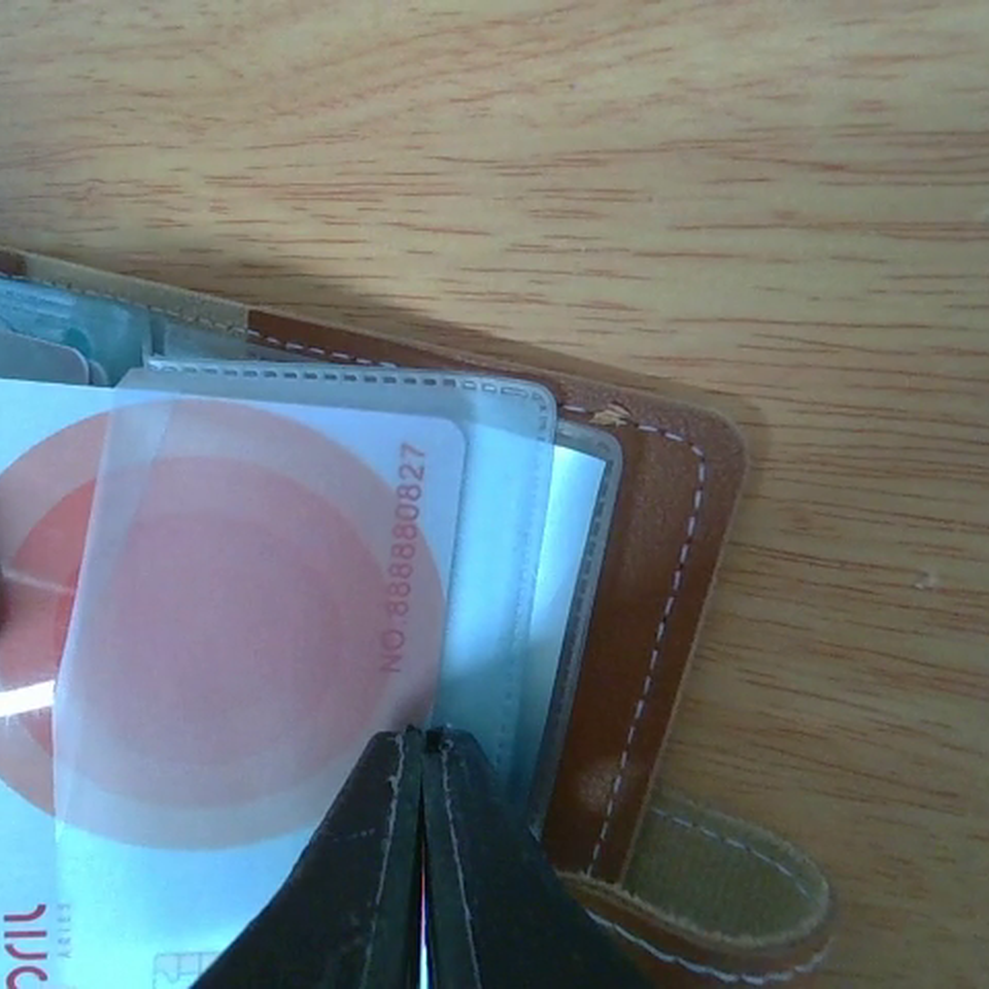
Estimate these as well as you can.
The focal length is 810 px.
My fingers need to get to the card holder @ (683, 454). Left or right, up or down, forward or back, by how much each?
The card holder @ (683, 454) is 2.6 centimetres to the right, 4.0 centimetres up and 0.3 centimetres forward.
